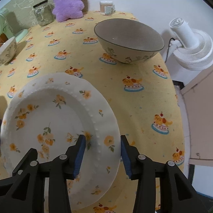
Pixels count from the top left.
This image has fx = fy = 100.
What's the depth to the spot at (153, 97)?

About 17.0 centimetres.

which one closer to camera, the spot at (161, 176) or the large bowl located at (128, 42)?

It looks like the spot at (161, 176) is nearer.

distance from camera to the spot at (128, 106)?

Its depth is about 16.3 centimetres.

